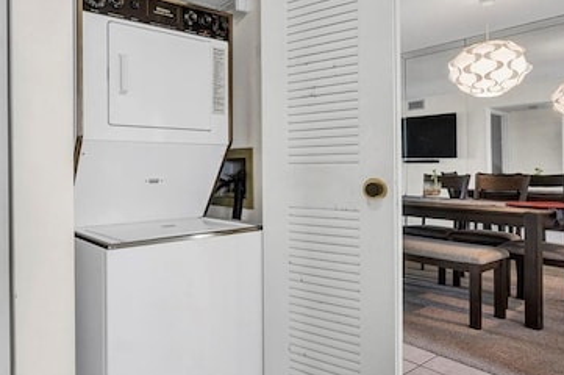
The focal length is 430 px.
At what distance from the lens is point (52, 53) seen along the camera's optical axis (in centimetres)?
104

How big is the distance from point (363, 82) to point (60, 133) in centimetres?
95

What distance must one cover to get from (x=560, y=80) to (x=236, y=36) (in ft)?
13.1

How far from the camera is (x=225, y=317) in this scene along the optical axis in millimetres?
1521

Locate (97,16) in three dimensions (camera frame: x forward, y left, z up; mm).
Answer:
(1347, 634, 588)

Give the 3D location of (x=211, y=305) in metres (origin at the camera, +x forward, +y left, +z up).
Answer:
(1.47, 0.25, -0.41)

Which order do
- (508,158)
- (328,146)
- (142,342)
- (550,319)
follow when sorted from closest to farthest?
1. (142,342)
2. (328,146)
3. (550,319)
4. (508,158)

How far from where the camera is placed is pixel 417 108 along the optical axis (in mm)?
5500

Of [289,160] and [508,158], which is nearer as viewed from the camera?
[289,160]

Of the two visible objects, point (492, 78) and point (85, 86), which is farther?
point (492, 78)

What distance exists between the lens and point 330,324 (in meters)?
1.54

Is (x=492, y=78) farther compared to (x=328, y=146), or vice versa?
(x=492, y=78)

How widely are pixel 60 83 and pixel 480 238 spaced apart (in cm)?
398

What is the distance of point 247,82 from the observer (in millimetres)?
1851

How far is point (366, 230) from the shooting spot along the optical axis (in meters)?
1.47

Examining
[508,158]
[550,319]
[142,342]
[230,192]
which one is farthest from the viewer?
[508,158]

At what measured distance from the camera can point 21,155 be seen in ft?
3.28

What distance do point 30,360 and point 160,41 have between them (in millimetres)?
1138

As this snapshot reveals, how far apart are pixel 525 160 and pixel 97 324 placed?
4.71 m

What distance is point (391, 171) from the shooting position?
1.41m

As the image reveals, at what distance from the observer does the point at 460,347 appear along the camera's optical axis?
120 inches

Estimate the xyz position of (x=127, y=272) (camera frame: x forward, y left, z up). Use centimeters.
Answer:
(122, 47, -25)

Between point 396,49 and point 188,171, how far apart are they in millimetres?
897
